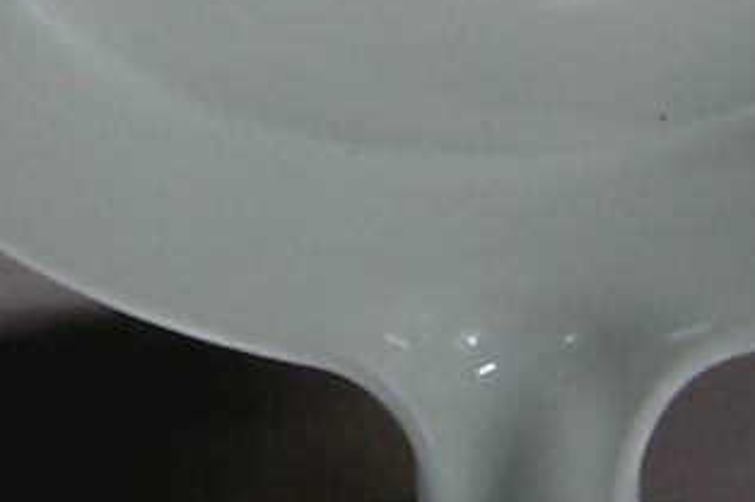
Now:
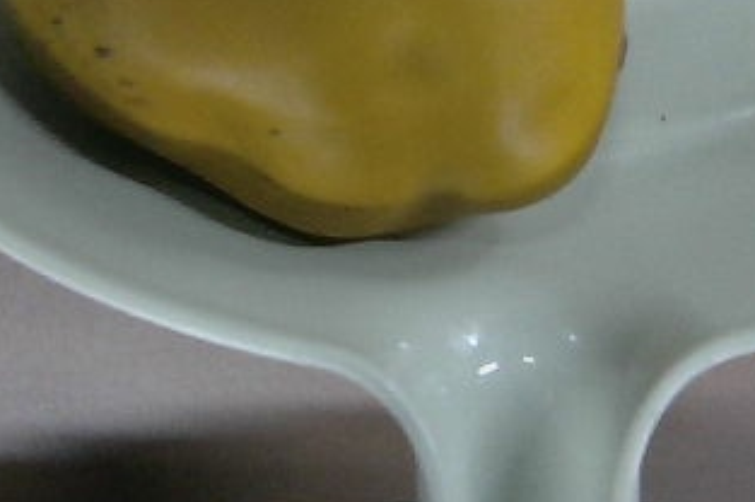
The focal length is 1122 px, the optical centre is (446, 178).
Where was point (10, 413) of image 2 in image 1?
out of view
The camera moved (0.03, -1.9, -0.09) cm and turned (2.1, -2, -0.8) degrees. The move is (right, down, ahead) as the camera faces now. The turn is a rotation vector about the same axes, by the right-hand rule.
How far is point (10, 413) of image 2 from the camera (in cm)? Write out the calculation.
Match in image 1: out of view, so can't triangulate
Estimated depth ≈ 23.6 cm
